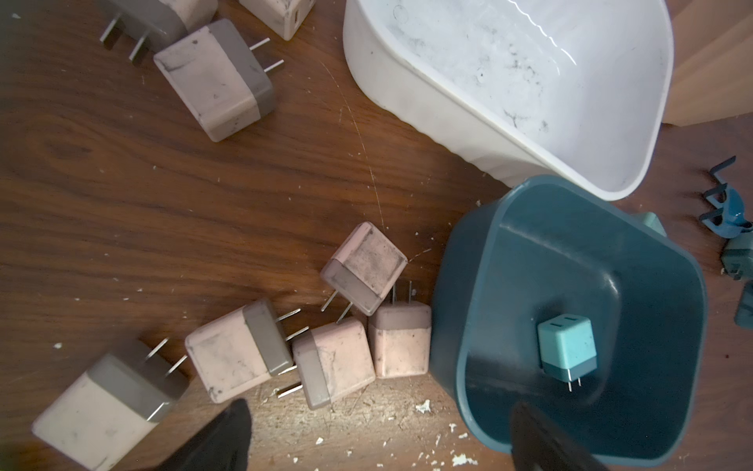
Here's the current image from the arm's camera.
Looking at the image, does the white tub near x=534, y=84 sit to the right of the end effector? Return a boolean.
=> true
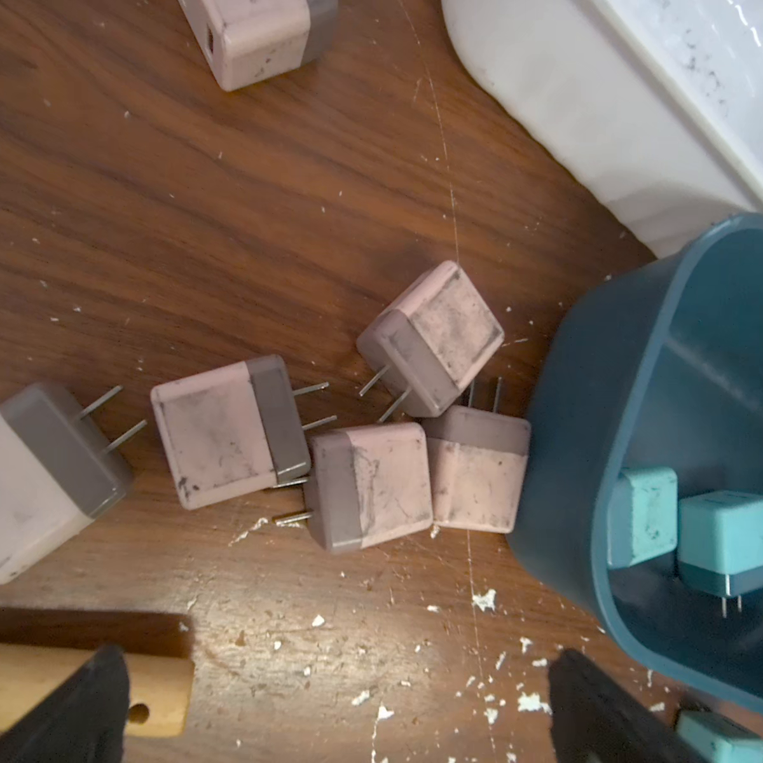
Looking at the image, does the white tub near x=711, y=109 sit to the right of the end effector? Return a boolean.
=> true
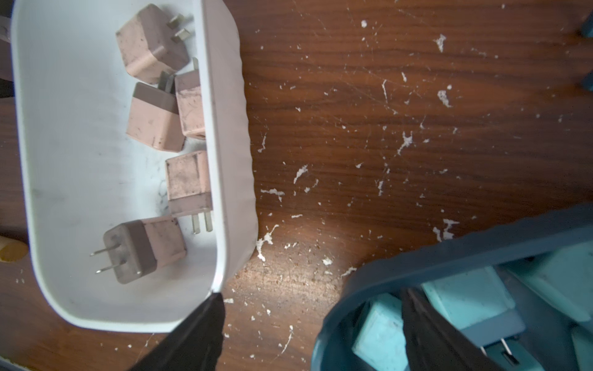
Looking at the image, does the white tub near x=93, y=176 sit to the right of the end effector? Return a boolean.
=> false
